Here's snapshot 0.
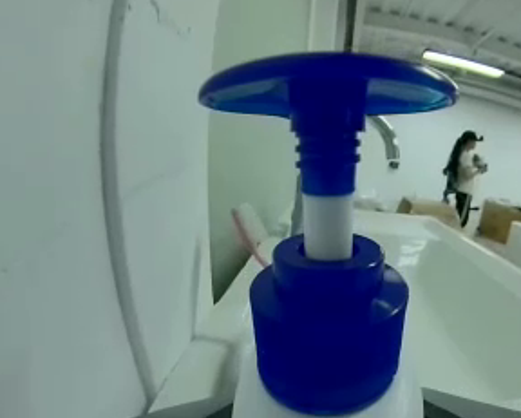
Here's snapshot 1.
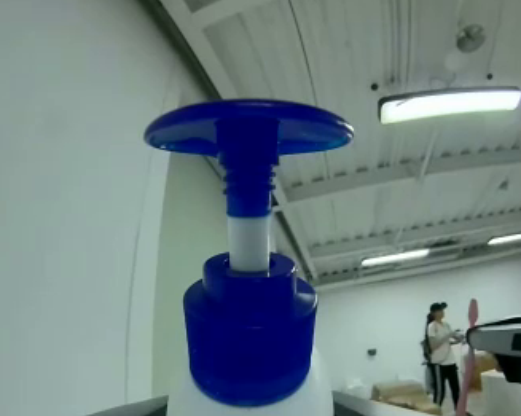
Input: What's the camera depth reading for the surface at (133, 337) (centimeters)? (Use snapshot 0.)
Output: ~13.2 cm
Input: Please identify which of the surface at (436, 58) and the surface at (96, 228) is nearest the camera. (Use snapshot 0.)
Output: the surface at (96, 228)
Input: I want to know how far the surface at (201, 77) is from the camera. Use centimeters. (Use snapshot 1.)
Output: ~167.6 cm
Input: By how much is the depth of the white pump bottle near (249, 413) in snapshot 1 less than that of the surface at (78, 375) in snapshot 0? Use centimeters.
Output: 4.2 cm
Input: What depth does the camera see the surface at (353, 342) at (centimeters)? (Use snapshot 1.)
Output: ~422.7 cm
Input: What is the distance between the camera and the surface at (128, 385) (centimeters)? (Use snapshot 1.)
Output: ~43.4 cm
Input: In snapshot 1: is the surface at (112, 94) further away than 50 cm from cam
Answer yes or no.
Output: yes
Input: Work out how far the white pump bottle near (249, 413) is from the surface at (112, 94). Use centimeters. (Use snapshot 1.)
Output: ~96.0 cm
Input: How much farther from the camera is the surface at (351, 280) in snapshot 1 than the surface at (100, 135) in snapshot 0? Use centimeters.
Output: 455.6 cm
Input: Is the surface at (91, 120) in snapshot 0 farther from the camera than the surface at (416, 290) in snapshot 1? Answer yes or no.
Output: no
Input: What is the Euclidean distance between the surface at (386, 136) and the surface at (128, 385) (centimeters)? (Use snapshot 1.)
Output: ~265.2 cm
